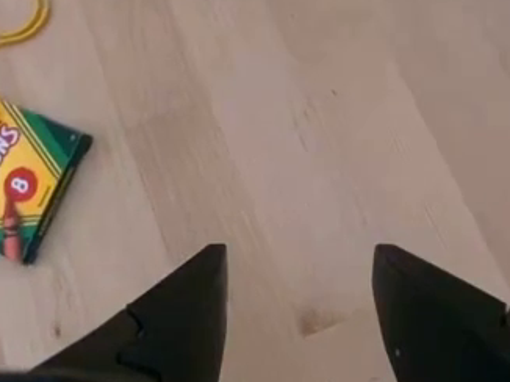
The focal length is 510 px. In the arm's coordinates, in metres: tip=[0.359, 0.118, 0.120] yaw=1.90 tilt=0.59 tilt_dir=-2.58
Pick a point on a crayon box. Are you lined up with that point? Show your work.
Crayon box: at (2, 213)
Going straight down, the gripper lands at: (324, 280)
Offset right in the picture ≈ -0.158 m
Offset up in the picture ≈ 0.032 m
Picture right, in the arm's axes = (cos(yaw), sin(yaw)) = (cos(1.90), sin(1.90)) = (-0.323, 0.946)
Picture up, in the arm's axes = (-sin(yaw), cos(yaw)) = (-0.946, -0.323)
Move = offset right · picture right + offset up · picture up = -0.158 · (-0.323, 0.946) + 0.032 · (-0.946, -0.323) = (0.021, -0.160) m
New position = tip + move = (0.359, 0.118) + (0.021, -0.160) = (0.380, -0.042) m
Distance to move = √(0.021² + (-0.160)²) = 0.161 m
Lined up (within 0.02 m)? 0.161 ≥ 0.02, so no
